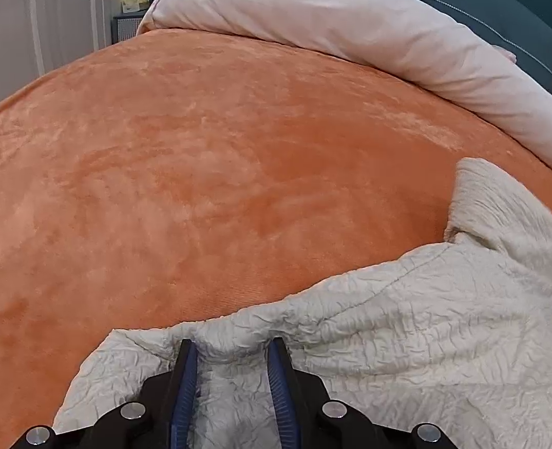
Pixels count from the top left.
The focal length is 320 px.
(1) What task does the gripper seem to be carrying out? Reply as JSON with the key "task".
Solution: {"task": "handling a crinkled off-white cloth on a bed"}
(2) What's the distance to the orange bedspread near [152, 174] from the camera position? Roughly is fine. Spell it out.
Solution: Twenty centimetres
(3) Need depth of the rolled white duvet near [358, 36] from the camera. Roughly is fine. Spell it out.
Solution: Fifty-six centimetres
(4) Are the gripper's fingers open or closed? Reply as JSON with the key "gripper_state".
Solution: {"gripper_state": "open"}
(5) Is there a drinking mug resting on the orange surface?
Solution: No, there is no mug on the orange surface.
